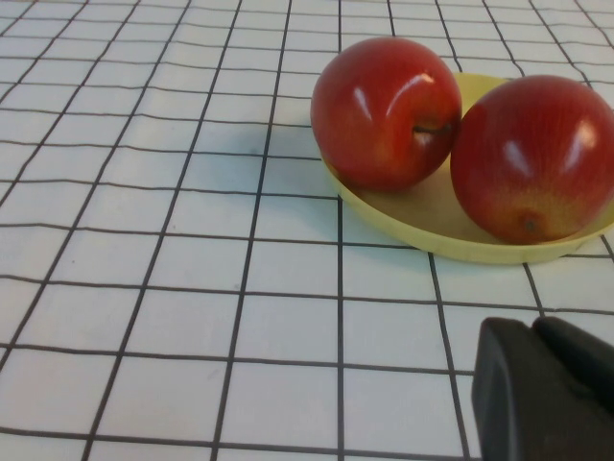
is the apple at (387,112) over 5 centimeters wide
Yes
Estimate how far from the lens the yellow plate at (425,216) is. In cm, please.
Roughly 33.3 centimeters
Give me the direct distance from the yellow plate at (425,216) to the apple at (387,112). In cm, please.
Roughly 7.1 centimeters
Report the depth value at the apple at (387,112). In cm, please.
Roughly 29.3 centimeters
